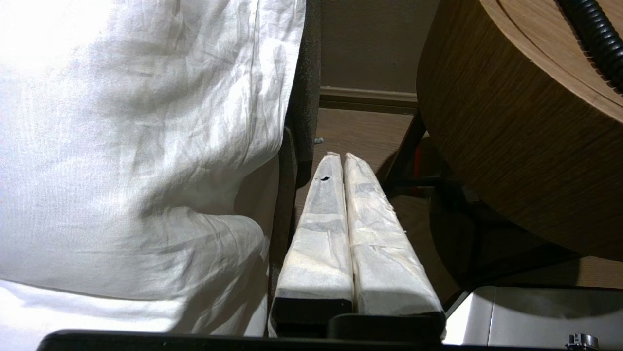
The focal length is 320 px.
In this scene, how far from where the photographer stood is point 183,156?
175 millimetres

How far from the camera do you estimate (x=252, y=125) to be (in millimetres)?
226

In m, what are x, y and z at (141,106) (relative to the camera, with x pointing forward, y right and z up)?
(0.158, -0.090, 0.038)

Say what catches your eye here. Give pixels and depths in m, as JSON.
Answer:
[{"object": "bed sheet", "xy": [122, 146], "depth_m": 0.149}, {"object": "table", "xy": [511, 146], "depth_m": 0.267}]

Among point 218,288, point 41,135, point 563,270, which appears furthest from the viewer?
point 563,270

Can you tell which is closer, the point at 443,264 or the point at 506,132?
the point at 506,132

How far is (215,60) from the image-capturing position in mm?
205

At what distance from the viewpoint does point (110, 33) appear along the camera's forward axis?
147 mm

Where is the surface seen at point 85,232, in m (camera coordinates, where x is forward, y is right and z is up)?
(0.143, -0.108, -0.024)

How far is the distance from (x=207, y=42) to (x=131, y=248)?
134mm

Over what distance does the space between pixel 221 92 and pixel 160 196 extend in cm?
8.3

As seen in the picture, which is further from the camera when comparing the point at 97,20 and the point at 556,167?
the point at 556,167

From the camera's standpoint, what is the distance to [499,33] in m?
0.230

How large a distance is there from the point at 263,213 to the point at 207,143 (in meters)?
0.234

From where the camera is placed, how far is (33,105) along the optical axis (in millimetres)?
132

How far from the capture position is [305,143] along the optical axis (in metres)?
0.636

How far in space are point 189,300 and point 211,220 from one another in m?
0.053

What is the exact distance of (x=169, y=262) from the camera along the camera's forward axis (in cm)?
16.7
